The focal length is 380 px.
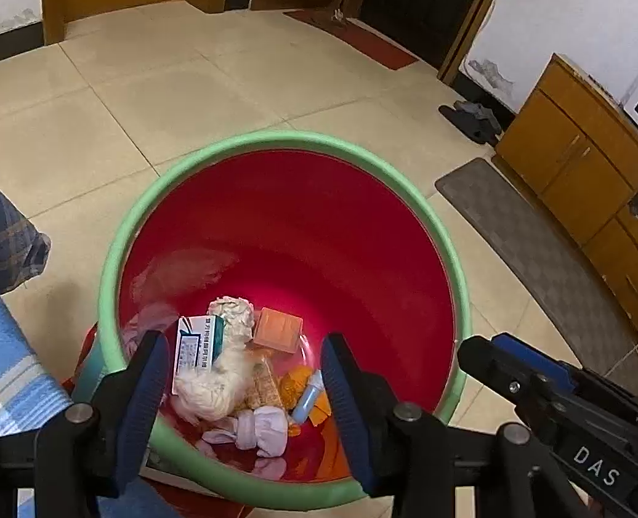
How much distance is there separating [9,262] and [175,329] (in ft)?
0.793

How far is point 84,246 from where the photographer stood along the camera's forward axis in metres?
0.740

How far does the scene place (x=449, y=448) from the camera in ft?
0.228

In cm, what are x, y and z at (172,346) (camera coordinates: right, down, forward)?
(-16.0, 9.9, 39.2)

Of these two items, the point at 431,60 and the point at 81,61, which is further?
the point at 431,60

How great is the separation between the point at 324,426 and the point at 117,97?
119.5 centimetres

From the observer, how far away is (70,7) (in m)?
1.220

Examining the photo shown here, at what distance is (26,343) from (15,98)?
1329 millimetres

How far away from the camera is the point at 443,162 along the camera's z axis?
1.427 m

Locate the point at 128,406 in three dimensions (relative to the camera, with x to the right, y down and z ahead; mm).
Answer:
(-43, 35, 75)

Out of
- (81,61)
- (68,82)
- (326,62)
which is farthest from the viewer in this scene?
(326,62)

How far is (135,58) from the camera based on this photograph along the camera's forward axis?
121.9 cm

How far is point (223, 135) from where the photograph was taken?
109.8 centimetres

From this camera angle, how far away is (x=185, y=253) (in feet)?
1.039

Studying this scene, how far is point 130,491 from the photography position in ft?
0.371

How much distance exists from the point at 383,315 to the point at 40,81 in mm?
1415

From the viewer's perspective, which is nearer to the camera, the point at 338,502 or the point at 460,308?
the point at 338,502

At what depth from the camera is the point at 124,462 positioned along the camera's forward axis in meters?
0.066

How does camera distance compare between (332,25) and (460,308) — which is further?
(332,25)

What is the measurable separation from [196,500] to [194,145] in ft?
3.131

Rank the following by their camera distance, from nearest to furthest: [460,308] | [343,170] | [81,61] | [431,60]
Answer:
[460,308]
[343,170]
[81,61]
[431,60]

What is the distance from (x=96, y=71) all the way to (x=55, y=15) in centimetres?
43.4

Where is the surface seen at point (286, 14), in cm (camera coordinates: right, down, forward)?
(-13.5, -146.2, 193.2)
